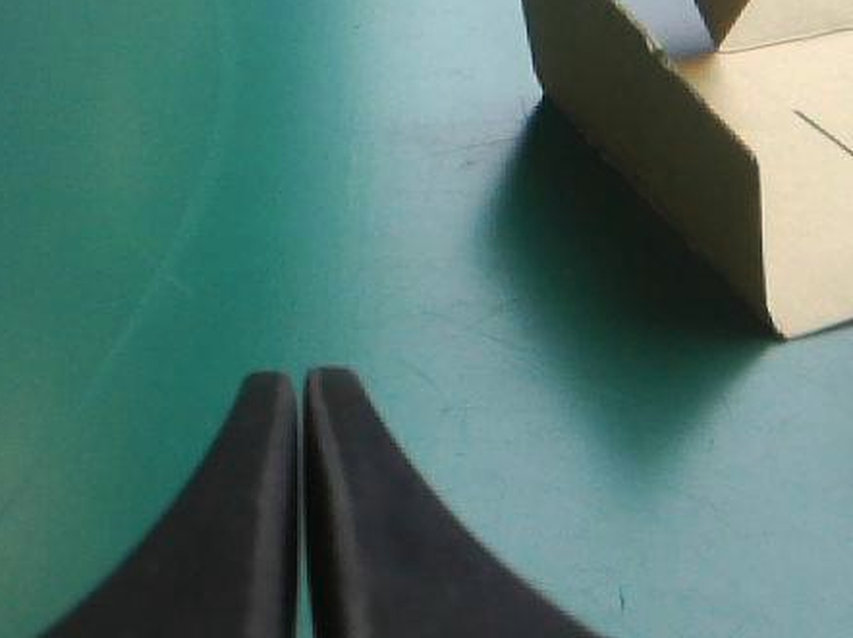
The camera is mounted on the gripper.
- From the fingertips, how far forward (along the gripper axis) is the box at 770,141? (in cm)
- about 33.0 centimeters
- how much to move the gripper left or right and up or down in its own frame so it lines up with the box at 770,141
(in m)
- right: 0.229 meters; down: 0.068 meters
